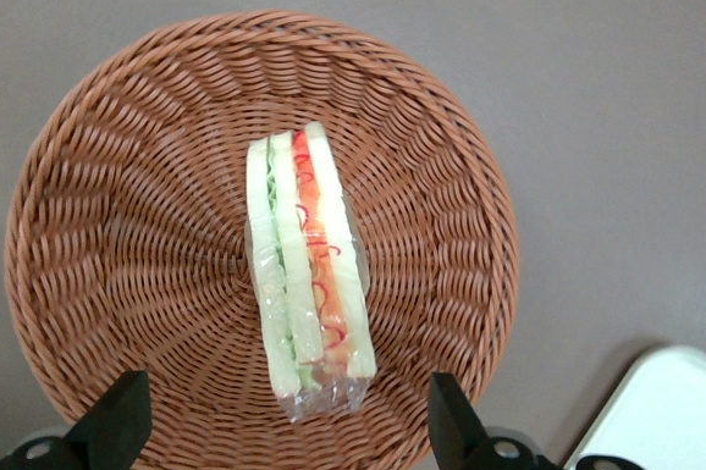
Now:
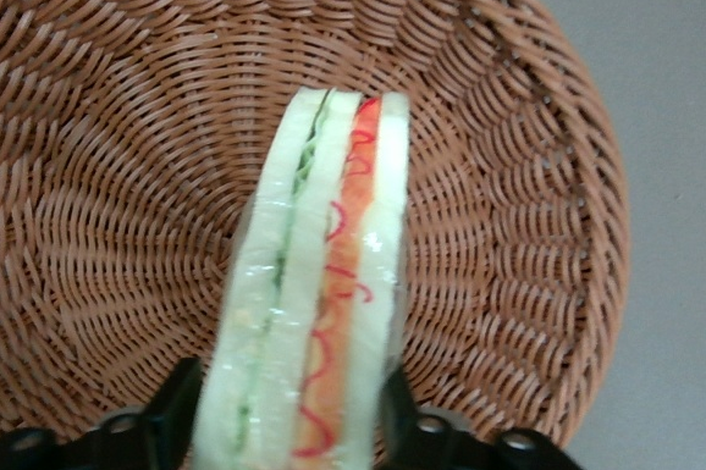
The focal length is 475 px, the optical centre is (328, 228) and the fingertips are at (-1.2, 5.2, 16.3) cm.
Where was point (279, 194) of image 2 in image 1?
[262, 213]
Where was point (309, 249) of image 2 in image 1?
[293, 237]
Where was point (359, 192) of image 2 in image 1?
[310, 192]
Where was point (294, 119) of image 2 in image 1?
[254, 163]
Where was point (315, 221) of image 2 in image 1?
[291, 220]
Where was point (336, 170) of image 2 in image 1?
[292, 185]
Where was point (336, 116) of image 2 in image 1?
[280, 151]
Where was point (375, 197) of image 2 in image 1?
[321, 191]
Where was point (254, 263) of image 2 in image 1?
[263, 257]
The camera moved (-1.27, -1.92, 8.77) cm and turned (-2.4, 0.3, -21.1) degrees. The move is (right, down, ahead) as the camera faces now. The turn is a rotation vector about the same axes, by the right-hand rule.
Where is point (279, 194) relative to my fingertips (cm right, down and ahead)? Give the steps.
In image 1: (262, 213)
Lens distortion: small
Corrected for the turn = (262, 213) rotated by (2.4, -0.3, 21.1) degrees = (273, 170)
Disparity in y = 170 - 194 = -24 px
Pixels from centre = 170 - 228 = -58 px
Depth = (focal length × move down - pixels from centre × move ahead) / disparity = (475 × (-1.92) - (-58) × 8.77) / (-24) = (-912 - (-508.66)) / (-24) = -403.34 / (-24) = 16.8 cm
Right of the camera = (x - centre x) × depth / focal length = (279 - 328) × 16.8 / 475 = -1.7 cm
Down from the camera = (y - centre y) × depth / focal length = (194 - 228) × 16.8 / 475 = -1.2 cm
From the fingertips = (right, down, depth) - fingertips = (-1.7, -1.2, 16.8) - (-1.2, 5.2, 16.3) = (-0.5, -6.4, 0.5) cm
If I closed now, would that point be between the fingertips? no
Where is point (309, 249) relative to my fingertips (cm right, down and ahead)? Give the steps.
In image 1: (293, 237)
Lens distortion: small
Corrected for the turn = (293, 237) rotated by (2.4, -0.3, 21.1) degrees = (293, 204)
Disparity in y = 204 - 249 = -45 px
Pixels from centre = 204 - 228 = -24 px
Depth = (focal length × move down - pixels from centre × move ahead) / disparity = (475 × (-1.92) - (-24) × 8.77) / (-45) = (-912 - (-210.48)) / (-45) = -701.52 / (-45) = 15.6 cm
Right of the camera = (x - centre x) × depth / focal length = (309 - 328) × 15.6 / 475 = -0.6 cm
Down from the camera = (y - centre y) × depth / focal length = (249 - 228) × 15.6 / 475 = 0.7 cm
From the fingertips = (right, down, depth) - fingertips = (-0.6, 0.7, 15.6) - (-1.2, 5.2, 16.3) = (0.6, -4.5, -0.7) cm
If I closed now, would that point be between the fingertips? no
